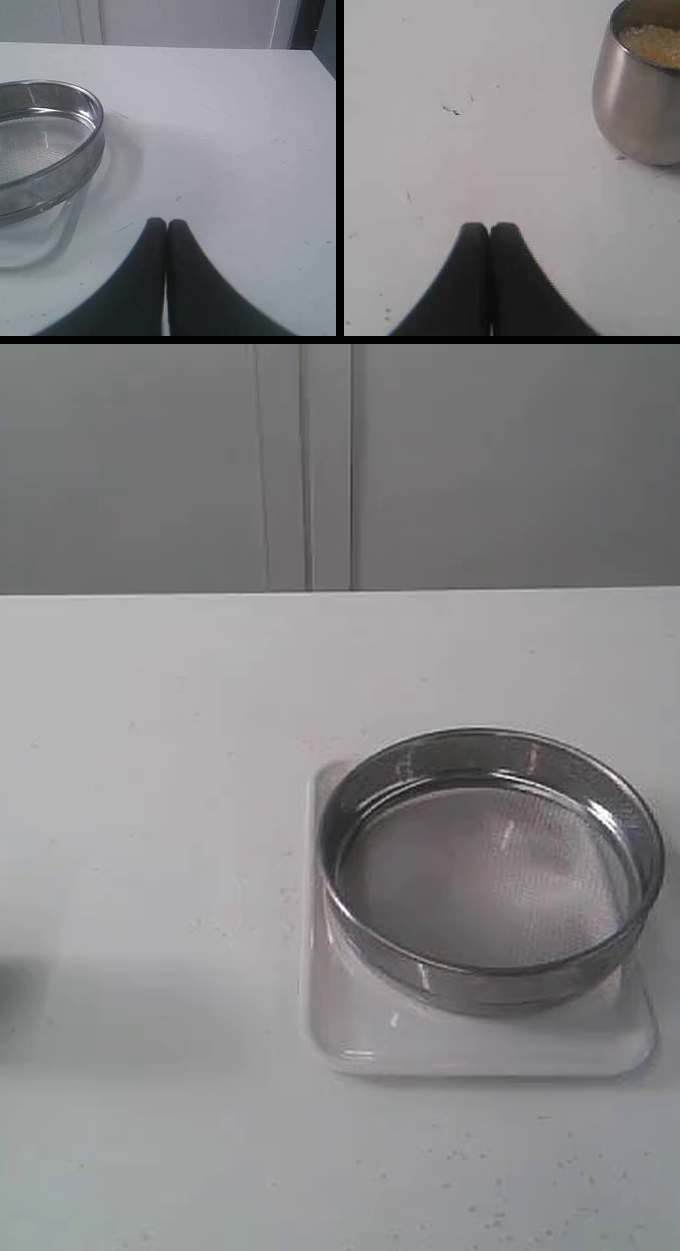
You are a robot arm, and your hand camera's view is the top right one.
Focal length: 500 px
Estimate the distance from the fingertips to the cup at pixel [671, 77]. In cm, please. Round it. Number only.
14

